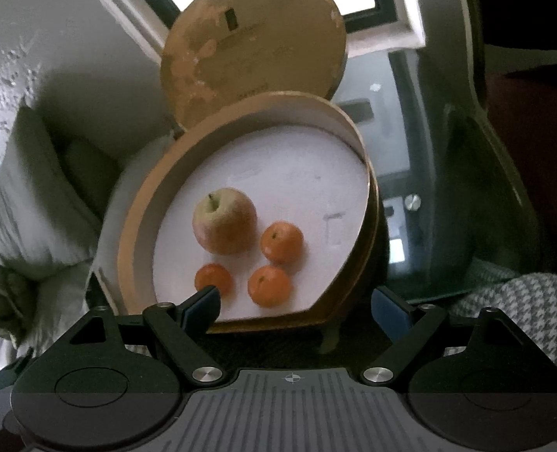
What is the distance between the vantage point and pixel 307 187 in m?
0.356

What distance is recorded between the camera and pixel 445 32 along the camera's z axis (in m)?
0.360

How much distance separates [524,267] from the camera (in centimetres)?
22.5

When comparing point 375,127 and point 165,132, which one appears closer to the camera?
point 375,127

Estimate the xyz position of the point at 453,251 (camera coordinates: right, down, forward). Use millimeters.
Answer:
(188, 27, 271)

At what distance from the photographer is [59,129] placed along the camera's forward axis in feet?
1.957

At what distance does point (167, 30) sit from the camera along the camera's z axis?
1.687 ft

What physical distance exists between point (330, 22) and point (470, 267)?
40.0 cm

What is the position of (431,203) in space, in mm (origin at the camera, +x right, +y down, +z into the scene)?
(180, -27, 310)

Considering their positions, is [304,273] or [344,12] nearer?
[304,273]

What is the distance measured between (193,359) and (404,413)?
5.1 centimetres

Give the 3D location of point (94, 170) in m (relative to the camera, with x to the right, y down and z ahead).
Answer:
(-0.514, -0.155, 0.682)

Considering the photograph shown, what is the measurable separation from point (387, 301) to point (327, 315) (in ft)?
0.437

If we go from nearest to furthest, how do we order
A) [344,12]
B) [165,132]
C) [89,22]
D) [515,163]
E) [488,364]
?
[488,364] → [515,163] → [89,22] → [344,12] → [165,132]

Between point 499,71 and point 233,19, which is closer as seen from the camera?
point 499,71

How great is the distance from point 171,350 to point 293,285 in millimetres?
239

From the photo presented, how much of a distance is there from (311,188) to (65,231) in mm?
648

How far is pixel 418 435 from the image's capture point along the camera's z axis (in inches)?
1.45

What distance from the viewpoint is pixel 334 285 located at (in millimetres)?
224

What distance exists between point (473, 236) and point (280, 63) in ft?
1.234

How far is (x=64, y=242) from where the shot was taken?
62.3 centimetres

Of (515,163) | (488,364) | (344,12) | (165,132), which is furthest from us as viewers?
(165,132)

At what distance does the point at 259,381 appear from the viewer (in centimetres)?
5.7
